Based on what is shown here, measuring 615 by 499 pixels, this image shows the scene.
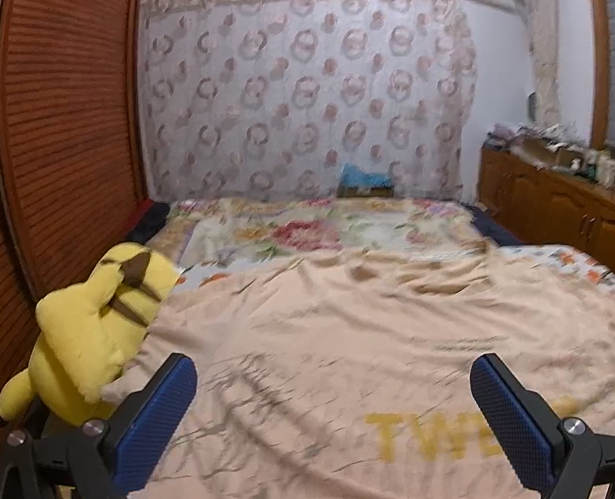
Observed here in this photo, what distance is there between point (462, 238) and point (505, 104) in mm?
1598

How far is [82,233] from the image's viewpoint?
2.671ft

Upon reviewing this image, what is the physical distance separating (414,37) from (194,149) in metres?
1.676

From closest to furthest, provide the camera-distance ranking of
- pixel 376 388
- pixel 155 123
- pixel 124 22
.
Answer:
pixel 376 388 → pixel 124 22 → pixel 155 123

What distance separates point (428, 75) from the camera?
190.1cm

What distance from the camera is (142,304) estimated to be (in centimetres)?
54.3

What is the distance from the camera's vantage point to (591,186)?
1210 millimetres

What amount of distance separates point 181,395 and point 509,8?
2913 mm

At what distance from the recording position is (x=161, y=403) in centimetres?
8.1

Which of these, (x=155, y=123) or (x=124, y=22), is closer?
(x=124, y=22)

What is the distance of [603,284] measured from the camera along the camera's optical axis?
0.361 metres

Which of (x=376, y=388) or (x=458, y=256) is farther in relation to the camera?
(x=458, y=256)

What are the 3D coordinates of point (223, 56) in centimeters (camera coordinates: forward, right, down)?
(182.4, -57.2, -126.3)

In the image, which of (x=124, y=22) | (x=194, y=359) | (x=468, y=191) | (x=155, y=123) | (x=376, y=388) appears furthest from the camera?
(x=468, y=191)

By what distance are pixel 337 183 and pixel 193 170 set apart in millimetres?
1006

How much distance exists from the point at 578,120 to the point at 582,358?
7.040 feet

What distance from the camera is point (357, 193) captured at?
6.666ft

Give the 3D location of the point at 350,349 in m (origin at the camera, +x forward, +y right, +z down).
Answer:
(0.298, 0.040, 0.095)

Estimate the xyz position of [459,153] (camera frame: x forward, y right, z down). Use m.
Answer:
(2.119, 1.085, -0.710)

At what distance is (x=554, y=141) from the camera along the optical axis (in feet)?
4.592

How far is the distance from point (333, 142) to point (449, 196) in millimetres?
943

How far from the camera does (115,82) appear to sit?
92.6 centimetres

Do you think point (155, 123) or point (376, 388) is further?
point (155, 123)
